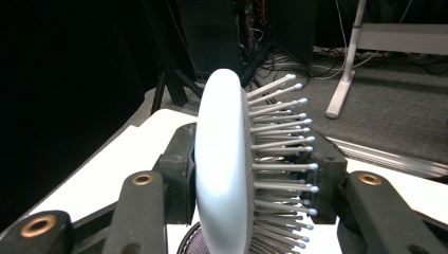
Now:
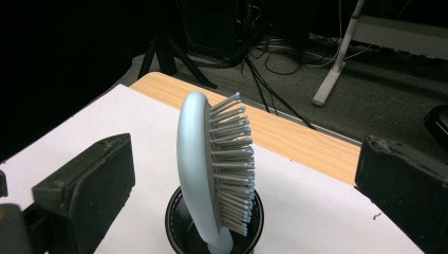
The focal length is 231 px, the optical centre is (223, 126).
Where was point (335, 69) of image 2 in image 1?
[345, 78]
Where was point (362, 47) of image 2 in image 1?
[370, 53]
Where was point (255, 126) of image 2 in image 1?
hidden
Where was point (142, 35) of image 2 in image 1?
[151, 71]
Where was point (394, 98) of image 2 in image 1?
[413, 101]
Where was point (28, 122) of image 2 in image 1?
[52, 166]
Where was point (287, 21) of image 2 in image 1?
[290, 39]
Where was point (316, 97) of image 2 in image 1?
[329, 110]
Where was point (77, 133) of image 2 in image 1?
[93, 179]
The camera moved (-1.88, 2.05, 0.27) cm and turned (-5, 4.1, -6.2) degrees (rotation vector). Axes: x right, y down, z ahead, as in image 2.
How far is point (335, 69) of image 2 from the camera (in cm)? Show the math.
Match in image 1: (345, 78)
Lens distortion: small
With the camera's turn undone = (345, 78) rotated by (5, -4.1, 6.2) degrees = (332, 71)
Parallax in x = 332 - 335 = -3 px, too small to triangulate
Depth: about 151.8 cm
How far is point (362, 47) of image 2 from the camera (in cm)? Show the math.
Match in image 1: (370, 53)
Lens distortion: small
With the camera's turn undone = (370, 53) rotated by (5, -4.1, 6.2) degrees = (359, 49)
Parallax in x = 359 - 362 = -3 px, too small to triangulate
Depth: about 173.7 cm
